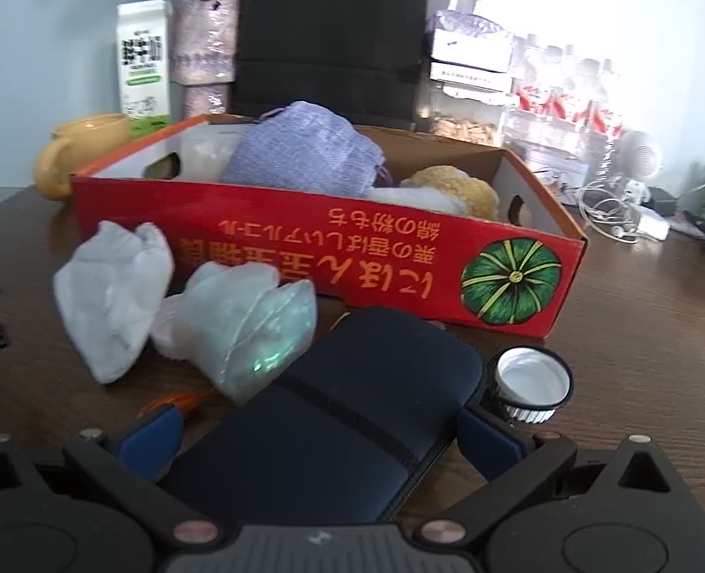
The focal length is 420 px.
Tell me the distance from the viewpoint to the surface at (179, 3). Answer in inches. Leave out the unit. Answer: 18.6
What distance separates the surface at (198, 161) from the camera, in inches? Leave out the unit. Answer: 11.3
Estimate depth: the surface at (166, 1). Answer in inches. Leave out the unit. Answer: 18.8
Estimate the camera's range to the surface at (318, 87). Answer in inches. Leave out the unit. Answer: 20.9
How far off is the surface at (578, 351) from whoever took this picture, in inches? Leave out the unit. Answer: 9.7
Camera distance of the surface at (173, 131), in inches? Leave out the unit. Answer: 13.9
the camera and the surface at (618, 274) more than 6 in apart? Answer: yes
